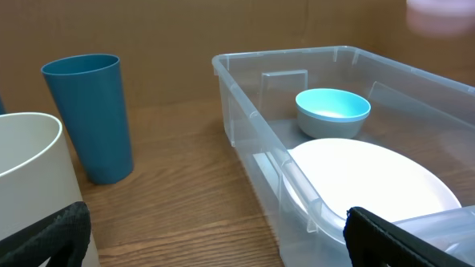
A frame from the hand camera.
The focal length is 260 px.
### Would you say the bowl at (339, 107) is less than 1 m from the gripper's fingertips?
yep

### Would you say the blue cup at (82, 77) is less than 0.6 m from the gripper's fingertips?
yep

